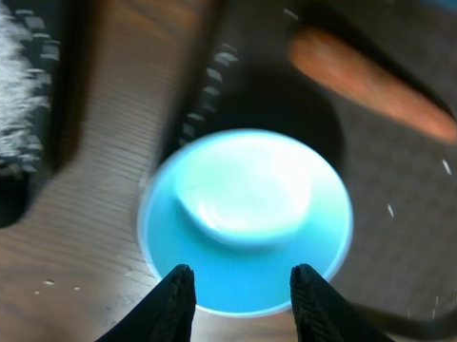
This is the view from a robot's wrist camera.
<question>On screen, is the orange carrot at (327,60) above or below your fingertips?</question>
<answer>above</answer>
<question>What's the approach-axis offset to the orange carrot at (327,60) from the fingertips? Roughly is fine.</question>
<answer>11 cm</answer>
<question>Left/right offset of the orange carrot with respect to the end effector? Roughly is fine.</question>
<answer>right: 5 cm</answer>
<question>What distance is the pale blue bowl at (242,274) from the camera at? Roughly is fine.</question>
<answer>22 cm</answer>
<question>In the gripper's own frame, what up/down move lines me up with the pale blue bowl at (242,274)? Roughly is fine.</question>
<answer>down: 9 cm</answer>
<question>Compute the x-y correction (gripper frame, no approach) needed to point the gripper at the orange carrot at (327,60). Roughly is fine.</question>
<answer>right: 5 cm / up: 5 cm</answer>
